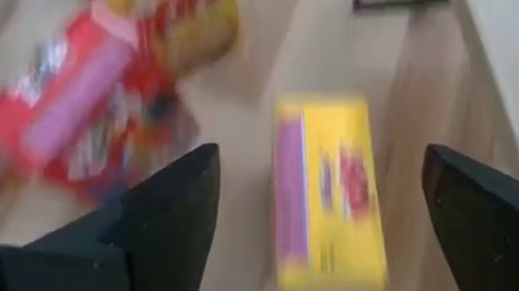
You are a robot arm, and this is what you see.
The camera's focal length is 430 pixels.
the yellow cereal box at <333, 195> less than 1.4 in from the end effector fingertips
No.
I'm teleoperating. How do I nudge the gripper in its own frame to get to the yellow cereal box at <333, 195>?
Right: 0.4 in, down: 1.6 in, forward: 1.8 in.
